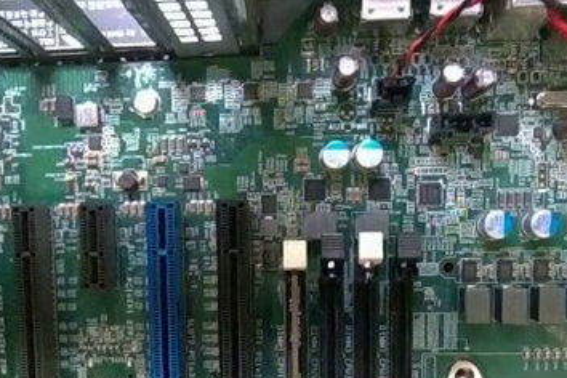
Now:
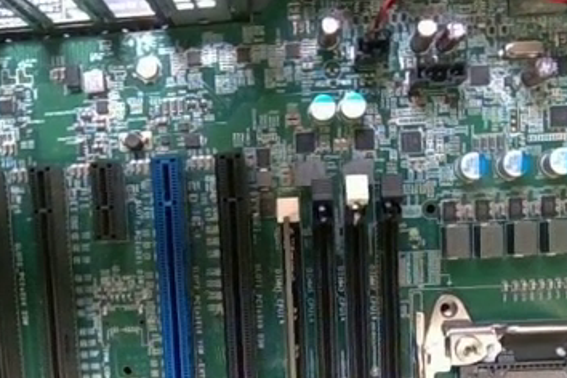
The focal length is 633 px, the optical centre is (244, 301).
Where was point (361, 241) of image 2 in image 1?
[371, 299]
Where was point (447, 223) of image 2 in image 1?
[466, 283]
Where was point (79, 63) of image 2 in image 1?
[71, 94]
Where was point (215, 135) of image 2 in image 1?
[217, 177]
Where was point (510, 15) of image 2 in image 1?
[542, 61]
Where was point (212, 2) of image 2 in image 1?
[218, 36]
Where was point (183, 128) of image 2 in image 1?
[182, 169]
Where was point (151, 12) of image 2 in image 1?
[151, 42]
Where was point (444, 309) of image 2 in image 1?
[459, 376]
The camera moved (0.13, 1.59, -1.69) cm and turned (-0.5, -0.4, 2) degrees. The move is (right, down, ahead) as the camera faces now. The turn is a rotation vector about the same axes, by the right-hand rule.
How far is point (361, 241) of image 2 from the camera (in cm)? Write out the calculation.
Same point in image 1: (371, 299)
Lens distortion: small
With the camera's turn undone = (371, 299) rotated by (0.5, 0.4, -2) degrees = (375, 289)
Disparity in y = 289 − 241 = 48 px
Pixels from centre = 289 − 301 = -12 px
Depth = (focal length × move down − pixels from centre × move ahead) / disparity = (633 × 1.59 − (-12) × (-1.69)) / 48 = (1006.47 − 20.28) / 48 = 986.19 / 48 = 20.5 cm
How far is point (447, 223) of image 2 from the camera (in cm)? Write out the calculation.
Same point in image 1: (466, 283)
Lens distortion: small
With the camera's turn undone = (466, 283) rotated by (0.5, 0.4, -2) degrees = (470, 270)
Disparity in y = 270 − 223 = 47 px
Pixels from centre = 270 − 301 = -31 px
Depth = (focal length × move down − pixels from centre × move ahead) / disparity = (633 × 1.59 − (-31) × (-1.69)) / 47 = (1006.47 − 52.39) / 47 = 954.08 / 47 = 20.3 cm
